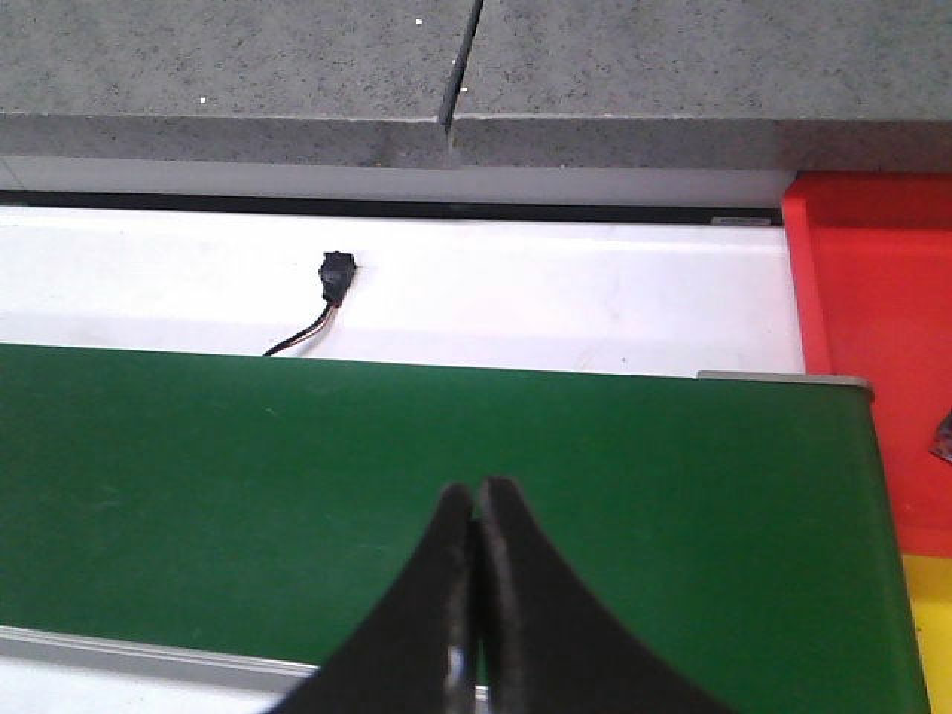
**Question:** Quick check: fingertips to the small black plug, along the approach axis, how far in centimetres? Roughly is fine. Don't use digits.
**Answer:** thirty-nine centimetres

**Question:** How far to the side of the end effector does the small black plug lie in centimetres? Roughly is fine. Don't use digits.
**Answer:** ten centimetres to the left

